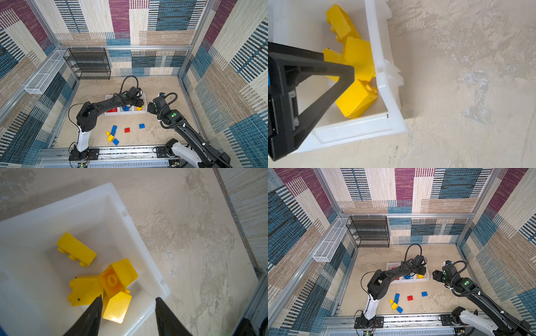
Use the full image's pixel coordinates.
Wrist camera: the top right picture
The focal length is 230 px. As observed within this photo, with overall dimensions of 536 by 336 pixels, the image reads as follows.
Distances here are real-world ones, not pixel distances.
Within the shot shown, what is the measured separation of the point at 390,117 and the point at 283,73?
0.122 meters

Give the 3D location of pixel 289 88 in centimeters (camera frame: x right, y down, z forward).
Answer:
(-7.7, 0.2, 15.9)

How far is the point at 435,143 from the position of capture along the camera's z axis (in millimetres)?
279

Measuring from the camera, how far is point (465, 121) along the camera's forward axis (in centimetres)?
27.2

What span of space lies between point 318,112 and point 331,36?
174 millimetres

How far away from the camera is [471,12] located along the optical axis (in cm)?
28.7

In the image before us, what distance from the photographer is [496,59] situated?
271 mm

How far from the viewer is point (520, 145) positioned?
0.254m

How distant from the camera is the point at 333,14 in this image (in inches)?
11.94

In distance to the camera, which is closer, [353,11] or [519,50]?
[519,50]

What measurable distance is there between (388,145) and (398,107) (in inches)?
2.85

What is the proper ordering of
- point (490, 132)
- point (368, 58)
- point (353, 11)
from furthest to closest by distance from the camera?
1. point (353, 11)
2. point (368, 58)
3. point (490, 132)

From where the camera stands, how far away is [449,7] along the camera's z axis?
29.5cm

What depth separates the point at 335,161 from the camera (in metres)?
0.311

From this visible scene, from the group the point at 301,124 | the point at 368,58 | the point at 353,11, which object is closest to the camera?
the point at 301,124

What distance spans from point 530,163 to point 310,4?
1.003 feet

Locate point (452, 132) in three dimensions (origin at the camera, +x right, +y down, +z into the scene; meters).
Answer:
(0.057, 0.050, 0.275)

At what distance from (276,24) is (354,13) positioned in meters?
0.106

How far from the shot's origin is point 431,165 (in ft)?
0.910

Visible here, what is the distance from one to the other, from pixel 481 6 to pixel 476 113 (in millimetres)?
120

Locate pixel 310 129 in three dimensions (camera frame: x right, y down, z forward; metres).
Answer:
(-0.069, 0.032, 0.179)

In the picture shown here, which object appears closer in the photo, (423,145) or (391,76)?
(391,76)
